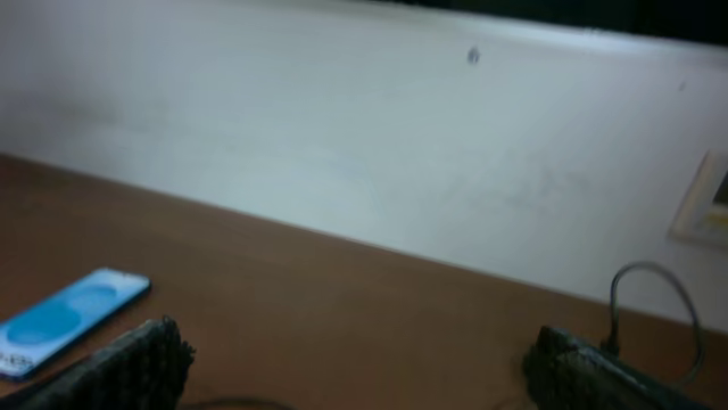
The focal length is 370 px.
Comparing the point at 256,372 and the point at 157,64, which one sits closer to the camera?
the point at 256,372

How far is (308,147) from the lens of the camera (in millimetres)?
647

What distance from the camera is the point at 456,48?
547 millimetres

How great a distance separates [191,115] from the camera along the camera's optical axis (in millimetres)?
679

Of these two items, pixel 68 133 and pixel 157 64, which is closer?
pixel 157 64

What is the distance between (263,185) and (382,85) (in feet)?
0.93

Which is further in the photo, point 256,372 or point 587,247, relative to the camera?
point 587,247

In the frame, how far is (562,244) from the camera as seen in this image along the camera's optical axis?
597 mm

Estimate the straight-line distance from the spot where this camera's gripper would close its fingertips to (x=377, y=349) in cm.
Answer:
34.9

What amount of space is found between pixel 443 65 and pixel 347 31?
6.23 inches

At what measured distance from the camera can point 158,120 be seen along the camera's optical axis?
0.70 meters

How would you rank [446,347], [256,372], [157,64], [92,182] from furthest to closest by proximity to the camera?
1. [92,182]
2. [157,64]
3. [446,347]
4. [256,372]

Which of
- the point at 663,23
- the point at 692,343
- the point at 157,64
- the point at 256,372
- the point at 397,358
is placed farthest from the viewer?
the point at 157,64

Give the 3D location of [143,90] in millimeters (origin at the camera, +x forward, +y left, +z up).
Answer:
(687, 407, 212)

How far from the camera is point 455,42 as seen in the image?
545 mm

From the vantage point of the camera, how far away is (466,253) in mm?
638

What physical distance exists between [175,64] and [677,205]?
847 millimetres

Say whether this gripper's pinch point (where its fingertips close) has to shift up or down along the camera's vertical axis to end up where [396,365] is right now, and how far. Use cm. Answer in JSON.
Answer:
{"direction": "down", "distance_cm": 13.9}

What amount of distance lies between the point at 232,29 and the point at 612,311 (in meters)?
0.76

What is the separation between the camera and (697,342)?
540 millimetres

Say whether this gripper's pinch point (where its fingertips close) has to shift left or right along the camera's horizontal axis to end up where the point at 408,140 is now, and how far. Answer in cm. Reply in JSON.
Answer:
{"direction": "right", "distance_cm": 7.9}

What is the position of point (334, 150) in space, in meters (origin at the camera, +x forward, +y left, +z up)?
(0.638, 0.044, 0.091)

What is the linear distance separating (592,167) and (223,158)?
2.042ft

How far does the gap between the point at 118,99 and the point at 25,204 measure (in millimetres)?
242

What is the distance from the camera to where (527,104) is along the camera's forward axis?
548mm

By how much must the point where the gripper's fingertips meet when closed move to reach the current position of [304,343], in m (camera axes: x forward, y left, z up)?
(0.313, 0.062, -0.119)

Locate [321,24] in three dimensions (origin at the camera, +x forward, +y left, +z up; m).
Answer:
(0.580, 0.062, 0.283)
